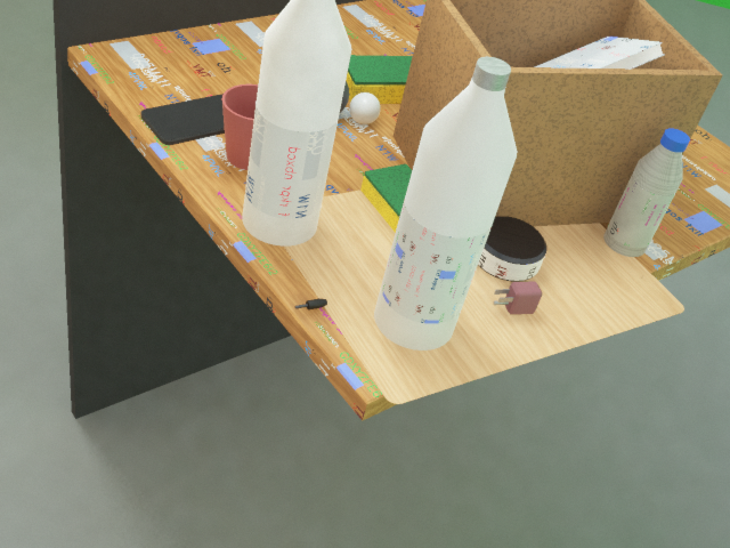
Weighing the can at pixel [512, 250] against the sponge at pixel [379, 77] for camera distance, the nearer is the can.
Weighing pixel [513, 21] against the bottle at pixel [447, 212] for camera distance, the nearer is the bottle at pixel [447, 212].
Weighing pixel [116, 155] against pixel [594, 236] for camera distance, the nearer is pixel [594, 236].
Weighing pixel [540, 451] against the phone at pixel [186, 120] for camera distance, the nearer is the phone at pixel [186, 120].
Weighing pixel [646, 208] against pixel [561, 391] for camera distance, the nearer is pixel [646, 208].
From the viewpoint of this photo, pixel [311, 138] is 93.6 cm away.
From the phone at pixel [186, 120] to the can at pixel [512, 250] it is 44.9 cm.
